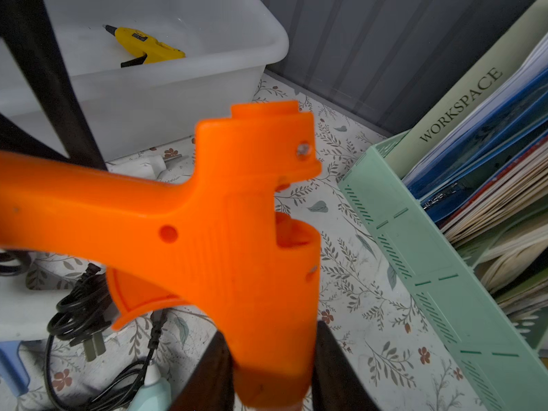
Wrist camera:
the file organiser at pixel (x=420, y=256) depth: 276 mm
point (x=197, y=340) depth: 236 mm
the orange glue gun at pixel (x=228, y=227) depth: 62 mm
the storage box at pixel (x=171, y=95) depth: 253 mm
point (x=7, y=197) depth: 68 mm
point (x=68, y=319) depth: 177 mm
